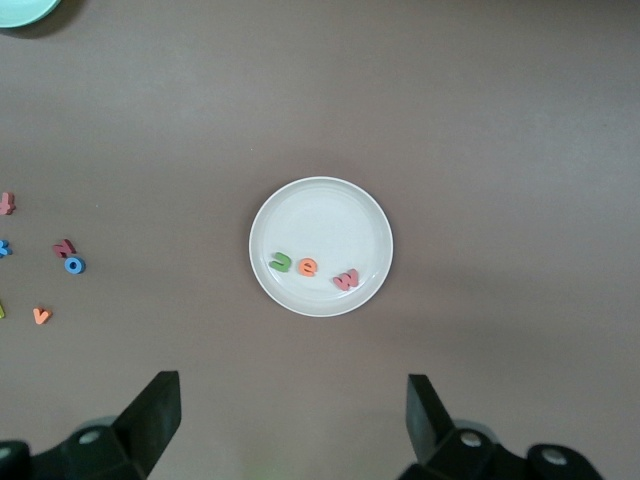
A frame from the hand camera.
[request] how far is the beige plate @ 320,200 away from the gripper tips
Reply in plain English.
[reply] The straight-line distance between the gripper tips and the beige plate @ 320,200 is 15.4 inches.
